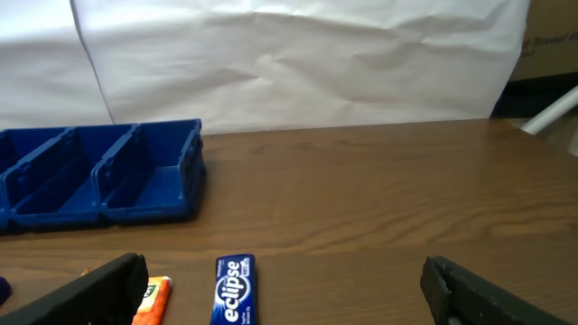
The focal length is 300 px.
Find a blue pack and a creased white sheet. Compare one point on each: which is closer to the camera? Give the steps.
Blue pack: at (236, 285), depth ≈ 26.4 cm
Creased white sheet: at (51, 96), depth ≈ 54.0 cm
Comparison: 26.4 < 54.0
Closer: blue pack
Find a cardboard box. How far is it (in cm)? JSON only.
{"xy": [548, 58], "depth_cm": 64.5}
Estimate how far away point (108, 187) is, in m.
0.353
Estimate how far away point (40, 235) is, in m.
0.362
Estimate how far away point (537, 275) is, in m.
0.292
